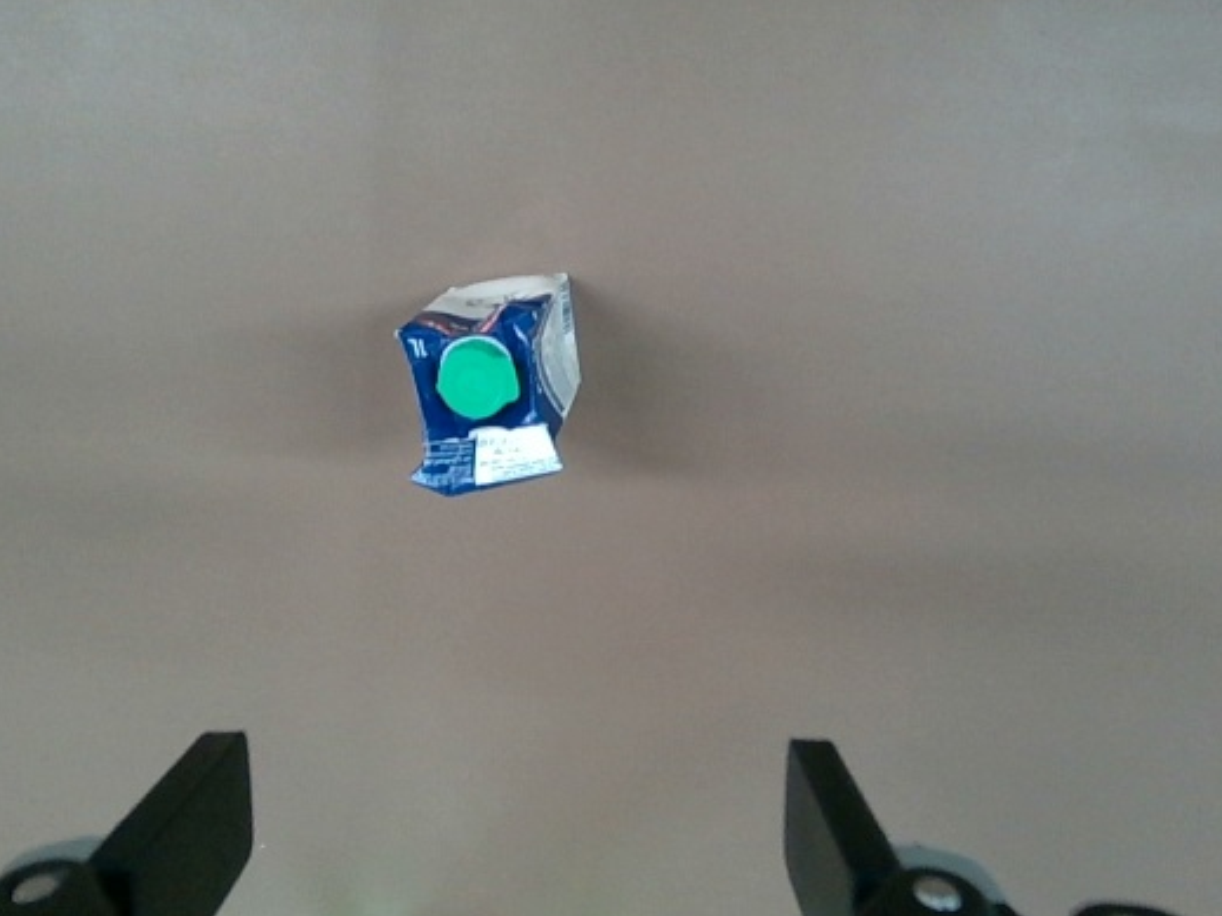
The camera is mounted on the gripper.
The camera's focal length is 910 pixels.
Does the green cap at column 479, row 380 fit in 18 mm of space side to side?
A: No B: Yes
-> A: No
